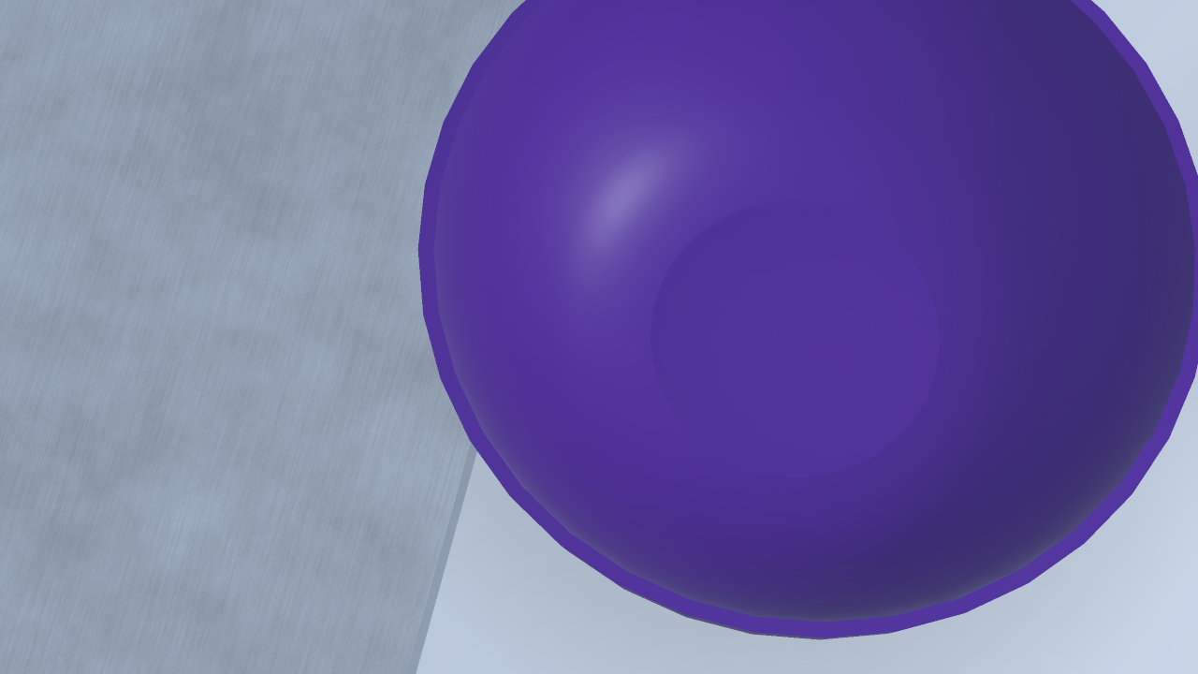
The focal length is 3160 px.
Relative to the camera, the bowl located at x=813, y=294 sits at a depth of 66.5 cm.
Looking through the camera, the spot at x=522, y=61 is about 63.0 cm away.
Looking at the spot at x=204, y=531 and the spot at x=878, y=491, the camera sits closer to the spot at x=878, y=491.
Of the two, the spot at x=270, y=510 and the spot at x=1000, y=80, the one nearest the camera is the spot at x=1000, y=80.
Along the camera's viewing axis, the spot at x=1028, y=500 is 62.9 cm out.
